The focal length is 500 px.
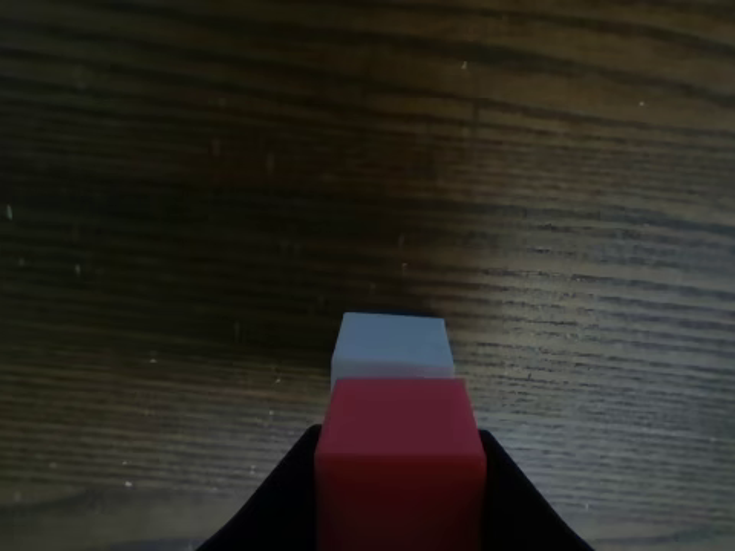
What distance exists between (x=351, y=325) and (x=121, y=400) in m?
0.069

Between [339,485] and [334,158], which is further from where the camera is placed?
[334,158]

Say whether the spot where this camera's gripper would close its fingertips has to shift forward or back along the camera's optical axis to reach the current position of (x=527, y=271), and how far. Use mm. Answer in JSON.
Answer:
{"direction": "forward", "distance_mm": 27}

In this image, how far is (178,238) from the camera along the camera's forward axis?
0.126 m

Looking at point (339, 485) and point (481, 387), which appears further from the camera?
point (481, 387)

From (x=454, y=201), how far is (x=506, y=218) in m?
0.014

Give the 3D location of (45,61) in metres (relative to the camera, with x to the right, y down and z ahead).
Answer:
(-0.073, -0.048, 0.116)

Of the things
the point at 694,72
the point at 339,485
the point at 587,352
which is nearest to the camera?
the point at 339,485

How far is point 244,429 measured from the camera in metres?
0.140

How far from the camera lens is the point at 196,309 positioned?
13.1 centimetres

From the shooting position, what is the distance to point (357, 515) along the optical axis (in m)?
0.078

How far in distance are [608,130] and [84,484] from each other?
0.563ft

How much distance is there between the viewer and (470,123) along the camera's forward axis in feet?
0.375

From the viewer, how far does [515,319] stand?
12.7 centimetres

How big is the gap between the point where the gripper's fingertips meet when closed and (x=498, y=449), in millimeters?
22

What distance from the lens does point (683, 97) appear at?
0.361 feet

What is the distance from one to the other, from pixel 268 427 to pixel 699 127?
0.438 feet

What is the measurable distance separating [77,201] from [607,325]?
0.137m

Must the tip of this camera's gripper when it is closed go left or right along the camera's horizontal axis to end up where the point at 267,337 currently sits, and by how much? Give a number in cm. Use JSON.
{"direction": "left", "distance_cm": 3.1}

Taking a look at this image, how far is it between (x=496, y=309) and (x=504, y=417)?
3.2 cm

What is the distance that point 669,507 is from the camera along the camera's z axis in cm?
14.1

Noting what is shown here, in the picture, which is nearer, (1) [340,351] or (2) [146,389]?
(1) [340,351]

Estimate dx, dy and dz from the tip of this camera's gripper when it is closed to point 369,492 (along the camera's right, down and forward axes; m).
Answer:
(-0.005, -0.002, -0.019)

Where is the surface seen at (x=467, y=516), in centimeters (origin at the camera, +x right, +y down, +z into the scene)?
(1.6, 3.8, 7.8)

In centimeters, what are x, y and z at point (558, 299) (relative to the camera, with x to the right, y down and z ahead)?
(4.9, 0.6, 12.5)

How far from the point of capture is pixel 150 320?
5.21 inches

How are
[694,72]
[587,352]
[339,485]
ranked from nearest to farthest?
[339,485] < [694,72] < [587,352]
